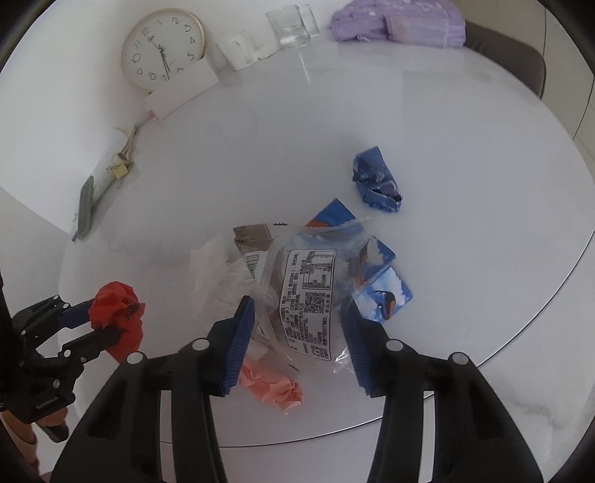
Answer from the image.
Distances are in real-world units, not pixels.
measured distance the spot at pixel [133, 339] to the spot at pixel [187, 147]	32.4 centimeters.
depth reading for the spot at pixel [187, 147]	33.7 centimeters.
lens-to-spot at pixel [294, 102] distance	29.3 centimeters.
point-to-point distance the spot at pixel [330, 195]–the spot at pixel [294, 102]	18.9 centimeters.
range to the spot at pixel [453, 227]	16.2 centimeters.
